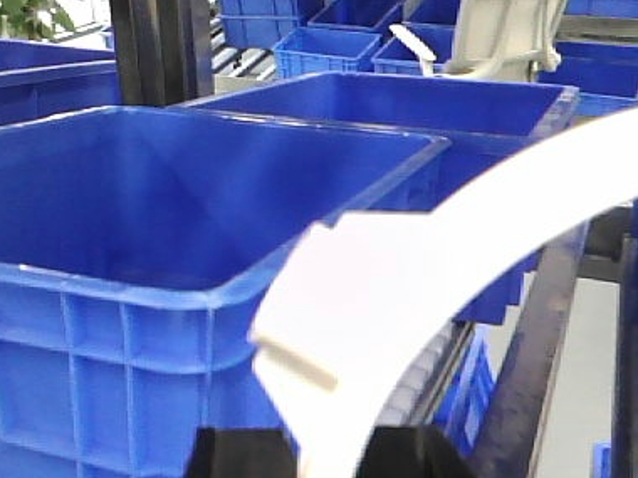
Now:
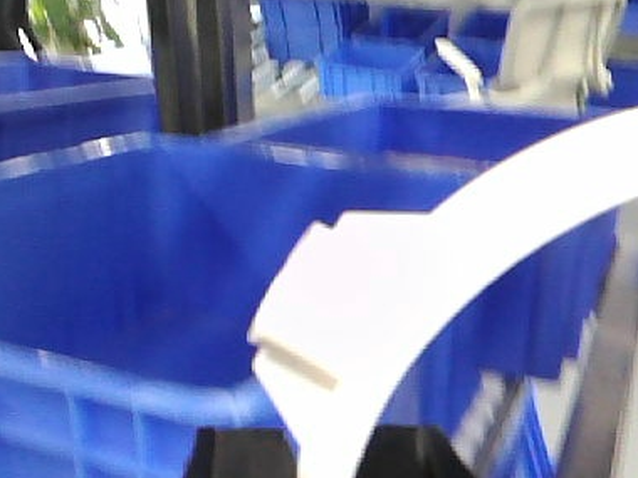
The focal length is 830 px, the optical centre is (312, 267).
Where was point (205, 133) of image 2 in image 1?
[167, 106]
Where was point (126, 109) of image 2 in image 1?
[89, 86]
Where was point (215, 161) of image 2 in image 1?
[179, 128]
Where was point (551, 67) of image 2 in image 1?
[502, 48]
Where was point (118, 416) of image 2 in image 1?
[105, 314]
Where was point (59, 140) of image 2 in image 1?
[25, 113]
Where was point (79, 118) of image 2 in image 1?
[44, 94]
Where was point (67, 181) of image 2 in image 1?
[39, 145]
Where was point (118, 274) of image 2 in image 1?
[89, 236]
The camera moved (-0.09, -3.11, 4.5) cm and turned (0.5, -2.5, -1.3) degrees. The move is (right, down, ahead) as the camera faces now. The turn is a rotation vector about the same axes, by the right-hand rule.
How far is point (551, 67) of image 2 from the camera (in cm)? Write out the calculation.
In image 1: (502, 48)
Lens distortion: small
With the camera's turn undone = (502, 48) rotated by (-0.5, 2.5, 1.3) degrees = (545, 58)
Parallax in y = 58 - 67 = -9 px, too small to triangulate
Estimated depth: about 226.2 cm
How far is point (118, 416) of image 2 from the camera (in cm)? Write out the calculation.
In image 1: (105, 314)
Lens distortion: small
With the camera's turn undone = (105, 314) rotated by (-0.5, 2.5, 1.3) degrees = (142, 317)
Parallax in y = 317 - 416 = -99 px
Pixels from centre = 317 - 267 = 50 px
Depth = (focal length * move down - pixels from centre * move ahead) / parallax = (830 * (-3.11) - 50 * 4.5) / (-99) = (-2581.3 - 225) / (-99) = -2806.3 / (-99) = 28.3 cm
